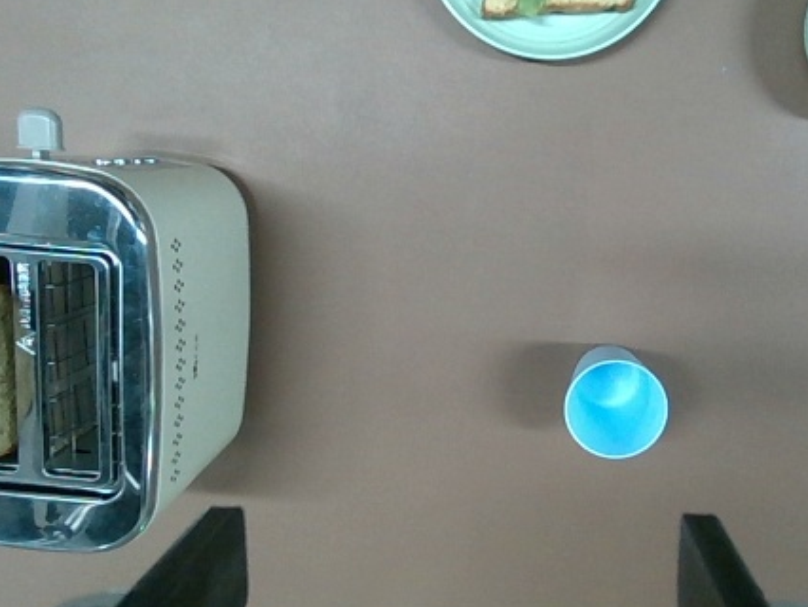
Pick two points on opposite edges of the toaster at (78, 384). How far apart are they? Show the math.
Real size ~ 25.3 cm
Opposite edges: (78, 160), (78, 551)
Size in the image = 551 - 160 = 391 px
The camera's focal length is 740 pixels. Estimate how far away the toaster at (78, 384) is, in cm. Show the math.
Depth = focal length * real size / size in the image = 740 * 25.3 / 391 = 47.9 cm
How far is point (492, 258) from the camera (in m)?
0.614
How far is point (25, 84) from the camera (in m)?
0.594
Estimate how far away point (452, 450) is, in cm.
64.4
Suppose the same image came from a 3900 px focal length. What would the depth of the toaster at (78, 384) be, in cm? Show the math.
Depth = focal length * real size / size in the image = 3900 * 25.3 / 391 = 252.4 cm
